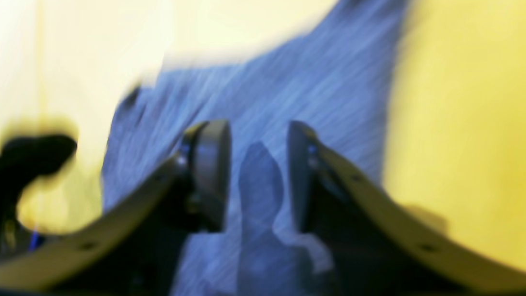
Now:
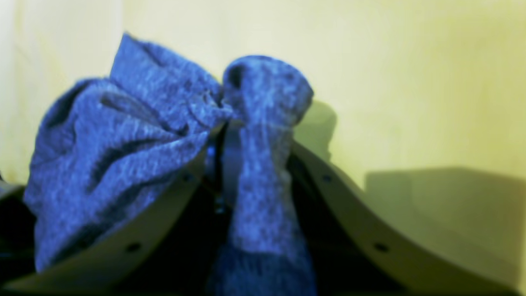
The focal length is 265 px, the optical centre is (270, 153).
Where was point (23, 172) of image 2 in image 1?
[43, 209]
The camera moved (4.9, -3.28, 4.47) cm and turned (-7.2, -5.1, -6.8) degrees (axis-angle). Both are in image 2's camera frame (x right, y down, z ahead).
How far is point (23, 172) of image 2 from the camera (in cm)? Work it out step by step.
Match in image 1: (43, 209)
Lens distortion: small
Corrected for the turn = (43, 209) rotated by (7.2, 5.1, 6.8) degrees = (81, 149)
Shift in x = 81 - 23 = 58 px
Pixels from centre = 81 - 270 = -189 px
Depth = (focal length * move right - pixels from centre * move ahead) / shift = (265 * 4.9 - (-189) * 4.47) / 58 = (1298.5 - (-844.83)) / 58 = 2143.33 / 58 = 37.0 cm
